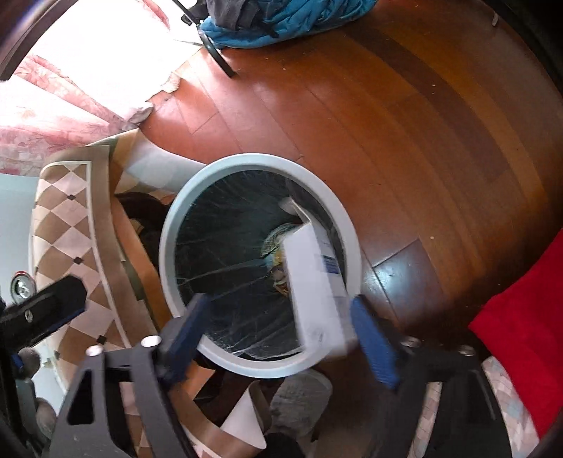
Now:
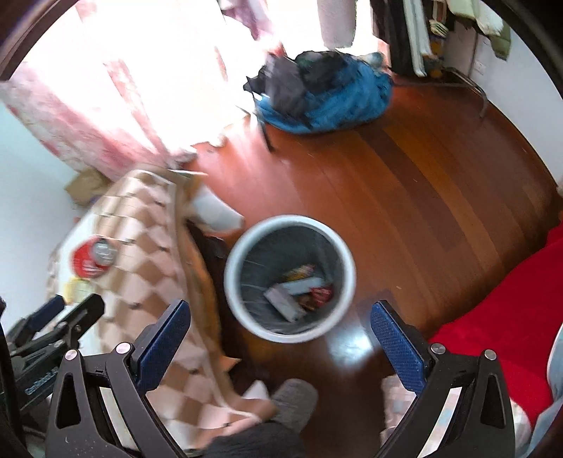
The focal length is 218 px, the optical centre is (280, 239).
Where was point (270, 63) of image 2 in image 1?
out of view
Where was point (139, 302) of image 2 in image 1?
[56, 350]
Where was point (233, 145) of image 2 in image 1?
[190, 84]
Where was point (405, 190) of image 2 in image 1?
[423, 97]
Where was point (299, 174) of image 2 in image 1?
[272, 94]
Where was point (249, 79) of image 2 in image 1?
[186, 9]
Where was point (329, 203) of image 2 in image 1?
[319, 122]
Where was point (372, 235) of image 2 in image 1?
[387, 161]
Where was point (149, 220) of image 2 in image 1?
[60, 226]
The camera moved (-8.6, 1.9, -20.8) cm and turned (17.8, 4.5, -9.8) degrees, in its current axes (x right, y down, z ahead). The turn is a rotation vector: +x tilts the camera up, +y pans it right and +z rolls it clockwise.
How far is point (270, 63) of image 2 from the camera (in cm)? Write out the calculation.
Match in image 1: out of view, so can't triangulate
Depth by eye: about 70.3 cm
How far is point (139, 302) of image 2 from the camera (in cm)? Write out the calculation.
Match in image 1: (56, 350)
Lens distortion: too large to triangulate
Depth by eye: about 27.4 cm
